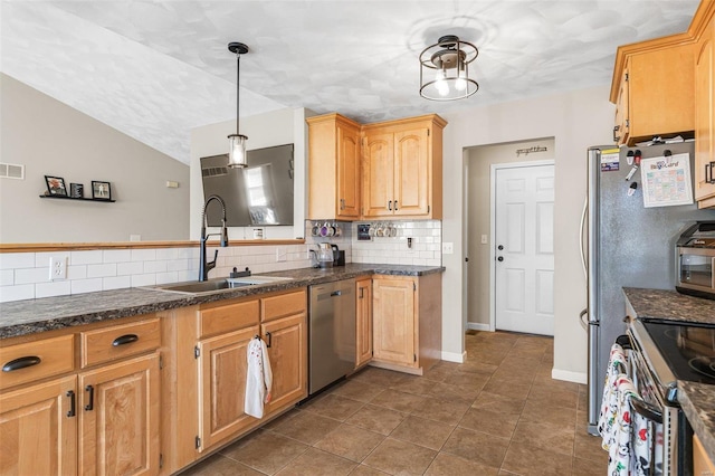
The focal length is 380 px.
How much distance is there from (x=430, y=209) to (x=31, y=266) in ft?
9.16

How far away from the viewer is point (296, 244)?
3498mm

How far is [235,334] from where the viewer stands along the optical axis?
2117mm

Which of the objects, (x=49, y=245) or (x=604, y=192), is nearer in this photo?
(x=49, y=245)

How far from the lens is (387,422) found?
98.3 inches

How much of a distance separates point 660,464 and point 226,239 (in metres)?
2.30

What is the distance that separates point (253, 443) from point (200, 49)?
2.47 m

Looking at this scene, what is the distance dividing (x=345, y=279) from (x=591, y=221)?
1751 mm

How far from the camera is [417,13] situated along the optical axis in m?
2.06

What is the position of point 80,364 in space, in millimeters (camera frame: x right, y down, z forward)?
(-1059, 486, 1467)

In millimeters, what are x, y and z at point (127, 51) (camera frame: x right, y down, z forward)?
(-1967, -1594, 3281)

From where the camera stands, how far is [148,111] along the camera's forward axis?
4590 millimetres

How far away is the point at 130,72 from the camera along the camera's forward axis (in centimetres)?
367

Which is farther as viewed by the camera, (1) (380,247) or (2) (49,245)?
(1) (380,247)

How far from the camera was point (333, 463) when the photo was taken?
2057mm

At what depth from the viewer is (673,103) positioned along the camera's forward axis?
2146 mm

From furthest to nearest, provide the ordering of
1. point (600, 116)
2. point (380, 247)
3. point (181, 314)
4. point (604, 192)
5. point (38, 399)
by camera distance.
point (380, 247) > point (600, 116) > point (604, 192) > point (181, 314) > point (38, 399)

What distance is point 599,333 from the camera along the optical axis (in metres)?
2.28

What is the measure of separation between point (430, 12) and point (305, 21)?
692mm

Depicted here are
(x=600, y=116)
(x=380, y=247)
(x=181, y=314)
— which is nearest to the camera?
(x=181, y=314)

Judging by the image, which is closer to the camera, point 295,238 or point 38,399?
point 38,399

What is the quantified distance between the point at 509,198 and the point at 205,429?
402 cm

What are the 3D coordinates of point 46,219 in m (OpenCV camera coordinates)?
(-3.73, -0.22, 4.59)
